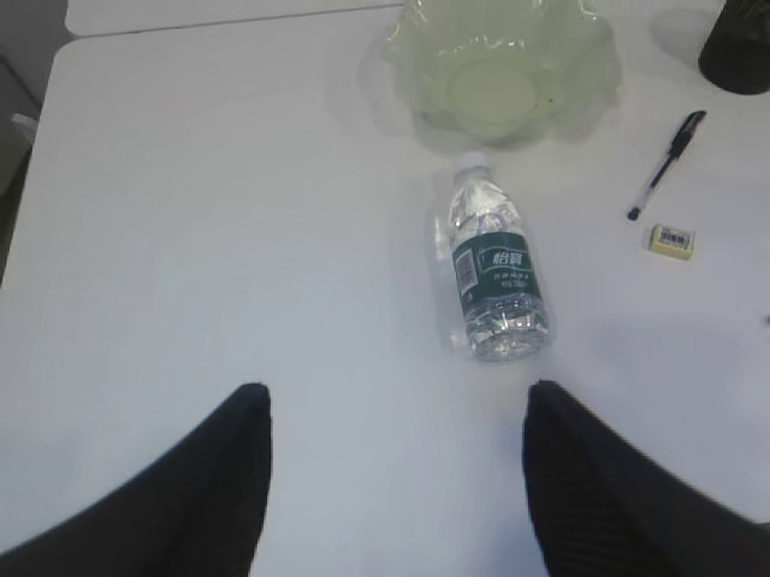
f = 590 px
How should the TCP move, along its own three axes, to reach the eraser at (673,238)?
0.234 metres right, 0.082 metres down, 0.372 metres forward
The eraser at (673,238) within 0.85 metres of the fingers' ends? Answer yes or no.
yes
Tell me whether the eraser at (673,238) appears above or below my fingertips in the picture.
above
